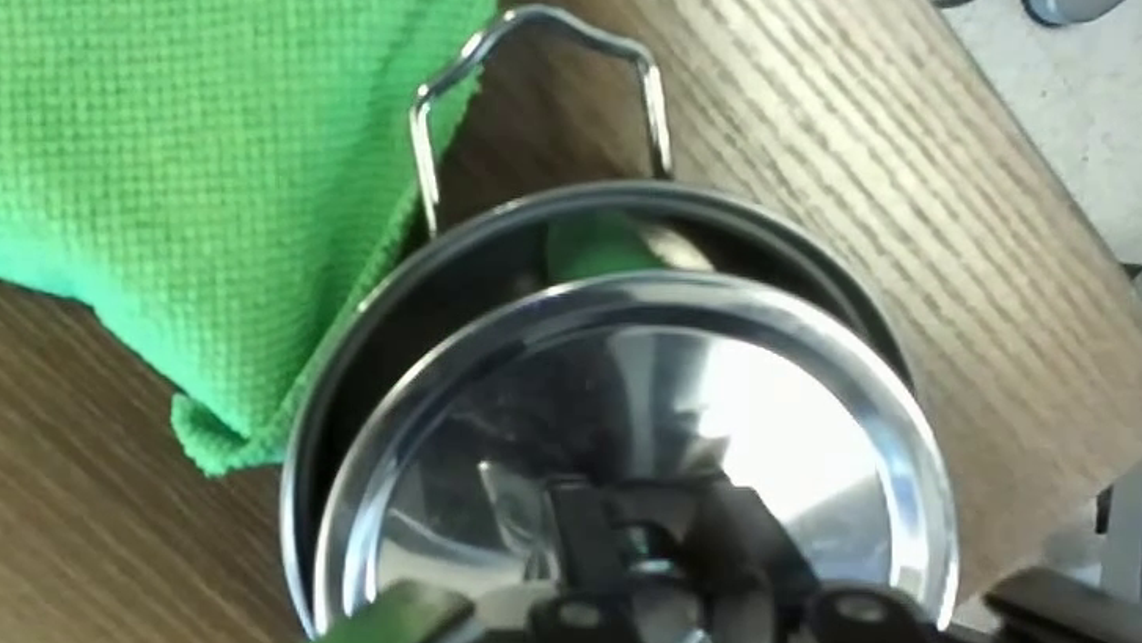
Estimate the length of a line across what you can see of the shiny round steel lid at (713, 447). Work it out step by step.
Physical size: about 8.5 cm
Edges: (348, 454), (937, 443)
Size in pixels = sqrt((937 - 348)^2 + (454 - 443)^2) = 589 px
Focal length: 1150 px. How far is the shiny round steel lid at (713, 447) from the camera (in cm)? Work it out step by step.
Distance = focal length * physical size / size in pixels = 1150 * 8.5 / 589 = 16.6 cm
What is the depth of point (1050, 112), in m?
0.882
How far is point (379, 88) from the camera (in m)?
0.166
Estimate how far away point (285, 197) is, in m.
0.161
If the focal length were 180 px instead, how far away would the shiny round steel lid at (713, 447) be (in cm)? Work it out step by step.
Distance = focal length * physical size / size in pixels = 180 * 8.5 / 589 = 2.6 cm
